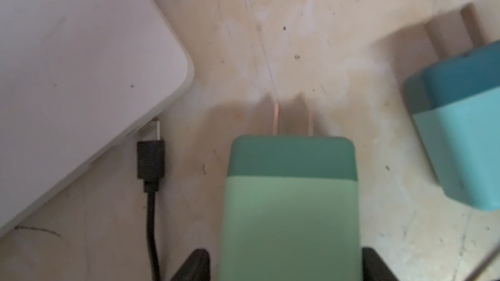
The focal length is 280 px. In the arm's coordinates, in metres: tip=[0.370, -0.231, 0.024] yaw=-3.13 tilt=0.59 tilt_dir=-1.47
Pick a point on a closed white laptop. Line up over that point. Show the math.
Closed white laptop: pixel (11, 34)
Going straight down, the gripper lands at: (280, 263)
Error right in the picture ≈ -0.106 m
Error up in the picture ≈ 0.078 m
Picture right, in the arm's axes = (cos(yaw), sin(yaw)) = (cos(-3.13), sin(-3.13)) = (-1.000, -0.012)
Picture up, in the arm's axes = (-sin(yaw), cos(yaw)) = (0.012, -1.000)
Move = error right × picture right + error up × picture up = -0.106 × (-1.000, -0.012) + 0.078 × (0.012, -1.000) = (0.107, -0.077) m
Target = tip + move = (0.370, -0.231) + (0.107, -0.077) = (0.477, -0.308) m
Length of the move = √(0.107² + (-0.077)²) = 0.132 m
Lined up before moving (within 0.02 m)? 0.132 ≥ 0.02, so no
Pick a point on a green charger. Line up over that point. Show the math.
Green charger: pixel (291, 226)
Going straight down, the gripper lands at: (280, 263)
Error right in the picture ≈ 0.004 m
Error up in the picture ≈ 0.016 m
Picture right, in the arm's axes = (cos(yaw), sin(yaw)) = (cos(-3.13), sin(-3.13)) = (-1.000, -0.012)
Picture up, in the arm's axes = (-sin(yaw), cos(yaw)) = (0.012, -1.000)
Move = error right × picture right + error up × picture up = 0.004 × (-1.000, -0.012) + 0.016 × (0.012, -1.000) = (-0.004, -0.016) m
Target = tip + move = (0.370, -0.231) + (-0.004, -0.016) = (0.366, -0.247) m
Length of the move = √((-0.004)² + (-0.016)²) = 0.016 m
Lined up before moving (within 0.02 m)? 0.016 < 0.02, so yes
